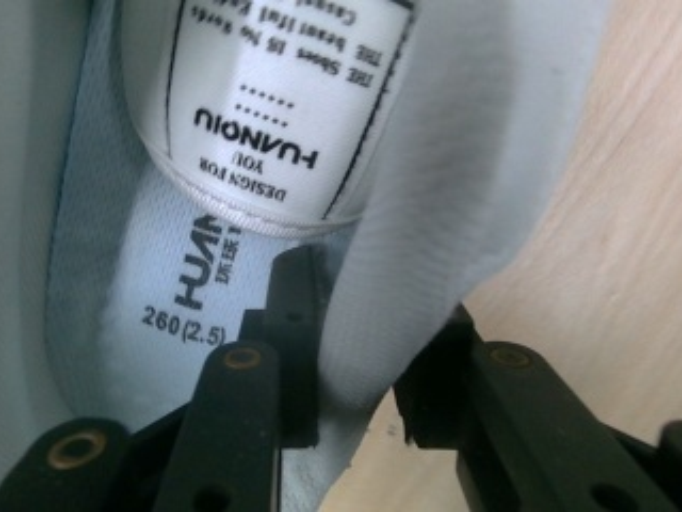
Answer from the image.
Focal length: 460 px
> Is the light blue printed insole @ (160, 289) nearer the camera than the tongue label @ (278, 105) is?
no
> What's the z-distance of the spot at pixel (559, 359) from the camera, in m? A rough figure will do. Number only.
0.16
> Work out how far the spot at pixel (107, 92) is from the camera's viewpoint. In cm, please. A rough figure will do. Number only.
11
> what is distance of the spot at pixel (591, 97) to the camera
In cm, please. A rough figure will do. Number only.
14
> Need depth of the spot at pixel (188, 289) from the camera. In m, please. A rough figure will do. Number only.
0.14
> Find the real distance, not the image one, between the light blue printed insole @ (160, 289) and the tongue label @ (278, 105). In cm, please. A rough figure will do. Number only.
7
